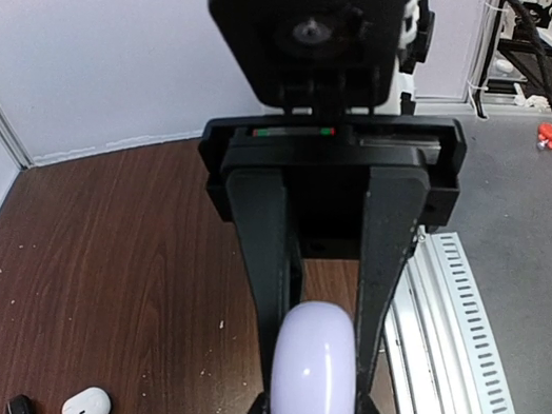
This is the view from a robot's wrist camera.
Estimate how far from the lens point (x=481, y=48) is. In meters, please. 0.542 meters.
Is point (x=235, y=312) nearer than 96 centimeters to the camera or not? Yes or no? Yes.
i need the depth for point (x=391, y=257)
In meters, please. 0.099 meters.
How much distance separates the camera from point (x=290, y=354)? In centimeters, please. 7.9 centimeters.
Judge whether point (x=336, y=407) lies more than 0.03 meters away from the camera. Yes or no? Yes.
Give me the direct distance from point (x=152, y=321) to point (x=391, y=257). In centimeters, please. 38.1 centimeters.
